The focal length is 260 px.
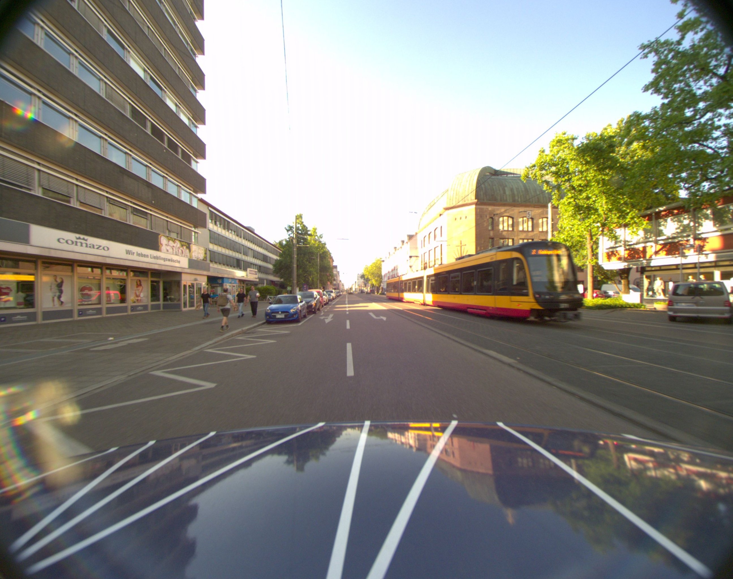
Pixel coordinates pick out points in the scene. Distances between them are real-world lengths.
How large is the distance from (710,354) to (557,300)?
3292mm

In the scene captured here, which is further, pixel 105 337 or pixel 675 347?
pixel 105 337

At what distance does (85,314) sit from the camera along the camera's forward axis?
42.0ft

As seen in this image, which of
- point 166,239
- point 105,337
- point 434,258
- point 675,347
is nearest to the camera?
point 675,347

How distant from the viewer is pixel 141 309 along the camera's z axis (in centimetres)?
1633

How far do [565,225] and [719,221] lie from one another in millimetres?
9150

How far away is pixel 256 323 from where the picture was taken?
13.5 meters

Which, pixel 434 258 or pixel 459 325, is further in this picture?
pixel 434 258

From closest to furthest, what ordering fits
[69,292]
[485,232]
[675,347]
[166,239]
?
[675,347], [69,292], [166,239], [485,232]

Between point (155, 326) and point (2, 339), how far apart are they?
4141mm

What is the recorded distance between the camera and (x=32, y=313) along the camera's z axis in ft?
34.9

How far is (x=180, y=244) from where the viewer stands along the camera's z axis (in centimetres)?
1889

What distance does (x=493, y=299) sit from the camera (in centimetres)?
1167

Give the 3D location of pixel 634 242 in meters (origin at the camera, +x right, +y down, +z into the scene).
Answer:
(23.66, -4.43, 22.84)

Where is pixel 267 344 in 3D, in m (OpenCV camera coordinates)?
(-3.35, 1.73, 8.57)

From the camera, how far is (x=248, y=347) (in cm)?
820

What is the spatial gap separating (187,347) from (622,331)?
1568 centimetres

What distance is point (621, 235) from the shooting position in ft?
78.4

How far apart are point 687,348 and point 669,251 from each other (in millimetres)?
21194

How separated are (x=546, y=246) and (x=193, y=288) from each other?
22.2 metres

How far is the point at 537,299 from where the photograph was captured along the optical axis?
9.28 metres

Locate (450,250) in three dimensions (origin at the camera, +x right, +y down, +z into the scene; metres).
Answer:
(14.51, -7.33, 45.34)

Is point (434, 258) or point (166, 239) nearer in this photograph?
point (166, 239)
